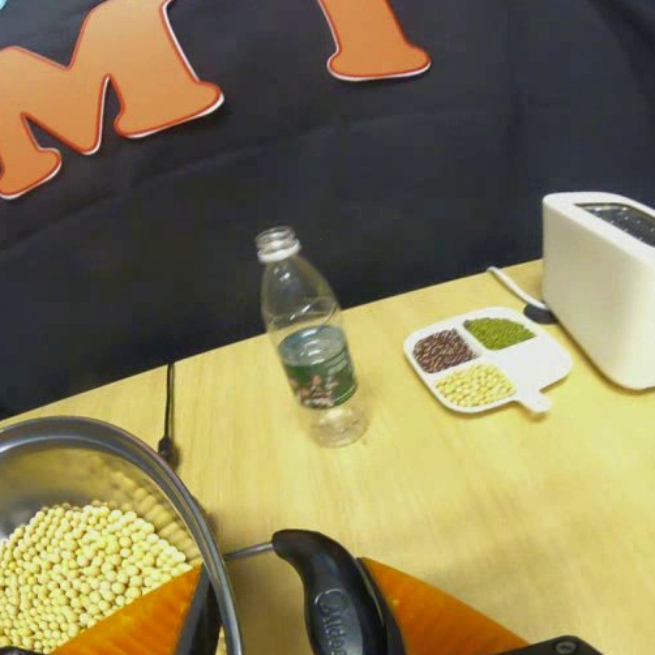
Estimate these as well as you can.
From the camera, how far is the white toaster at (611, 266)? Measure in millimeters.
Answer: Maybe 257 mm.
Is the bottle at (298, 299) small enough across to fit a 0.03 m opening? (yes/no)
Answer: no
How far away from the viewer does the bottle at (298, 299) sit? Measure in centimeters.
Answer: Maybe 28.9 cm.
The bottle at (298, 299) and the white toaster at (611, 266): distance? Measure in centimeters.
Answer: My estimate is 27.3 cm.
